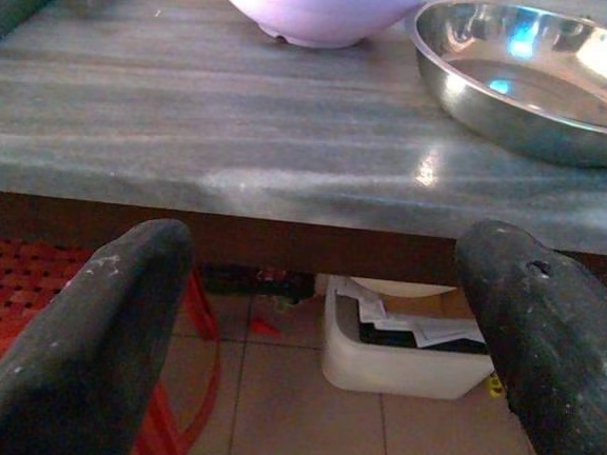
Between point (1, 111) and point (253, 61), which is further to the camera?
point (253, 61)

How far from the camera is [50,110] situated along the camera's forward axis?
0.181m

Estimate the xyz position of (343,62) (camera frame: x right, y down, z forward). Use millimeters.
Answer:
(22, -90, 232)

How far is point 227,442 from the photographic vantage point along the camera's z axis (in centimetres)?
75.7

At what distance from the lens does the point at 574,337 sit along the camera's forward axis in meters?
0.062

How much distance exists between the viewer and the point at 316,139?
0.604 ft

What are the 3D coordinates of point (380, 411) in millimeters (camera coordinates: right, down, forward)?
(148, 349, 817)

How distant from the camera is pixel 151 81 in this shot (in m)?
0.204

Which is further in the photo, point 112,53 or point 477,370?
point 477,370

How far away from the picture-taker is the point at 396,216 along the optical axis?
0.557 ft

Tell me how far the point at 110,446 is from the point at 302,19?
8.26 inches

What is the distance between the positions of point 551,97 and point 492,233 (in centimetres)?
17.0

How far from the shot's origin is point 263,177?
6.49 inches

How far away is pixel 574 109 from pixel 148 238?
0.221 m

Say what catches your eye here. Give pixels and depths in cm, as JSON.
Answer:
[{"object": "white bin", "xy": [402, 337], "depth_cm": 69.9}]

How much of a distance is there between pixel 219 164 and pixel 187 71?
0.076m

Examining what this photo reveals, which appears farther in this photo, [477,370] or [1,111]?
[477,370]

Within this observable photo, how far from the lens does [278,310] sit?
908mm
